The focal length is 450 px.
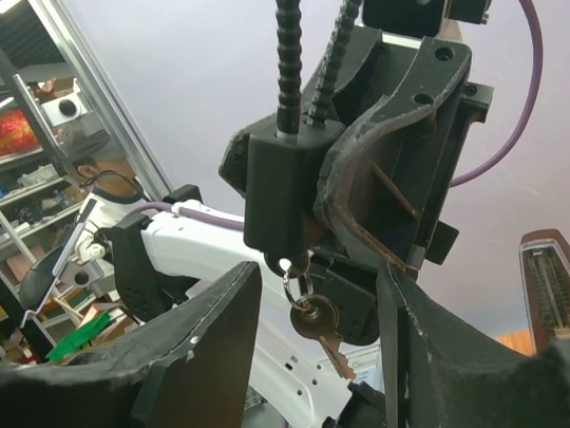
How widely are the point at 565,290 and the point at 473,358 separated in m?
0.446

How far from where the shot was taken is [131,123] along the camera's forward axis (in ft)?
2.466

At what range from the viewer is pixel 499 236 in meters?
0.642

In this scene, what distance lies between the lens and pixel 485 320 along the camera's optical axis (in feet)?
2.284

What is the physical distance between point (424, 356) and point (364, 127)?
0.078 m

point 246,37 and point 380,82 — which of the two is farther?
point 246,37

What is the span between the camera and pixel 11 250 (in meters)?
4.114

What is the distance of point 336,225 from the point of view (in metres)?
0.121

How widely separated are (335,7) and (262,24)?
0.344 feet

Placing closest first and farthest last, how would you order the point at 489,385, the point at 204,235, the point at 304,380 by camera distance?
the point at 489,385
the point at 204,235
the point at 304,380

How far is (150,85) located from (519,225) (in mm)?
595

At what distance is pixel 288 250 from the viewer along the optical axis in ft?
0.383

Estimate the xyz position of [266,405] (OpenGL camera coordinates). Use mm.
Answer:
(-29, -325, -774)

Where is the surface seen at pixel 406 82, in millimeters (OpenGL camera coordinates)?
(47, 51, -172)

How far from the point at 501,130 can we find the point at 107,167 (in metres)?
0.590

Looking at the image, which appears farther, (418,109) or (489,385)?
(418,109)

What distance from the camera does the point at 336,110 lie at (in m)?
0.168

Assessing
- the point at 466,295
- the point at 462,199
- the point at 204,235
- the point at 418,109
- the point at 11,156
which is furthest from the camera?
the point at 11,156

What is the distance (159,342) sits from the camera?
0.084 m

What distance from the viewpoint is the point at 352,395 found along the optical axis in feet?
1.443

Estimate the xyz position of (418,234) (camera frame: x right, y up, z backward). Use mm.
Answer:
(55, -8, -182)

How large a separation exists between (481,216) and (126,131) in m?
0.563
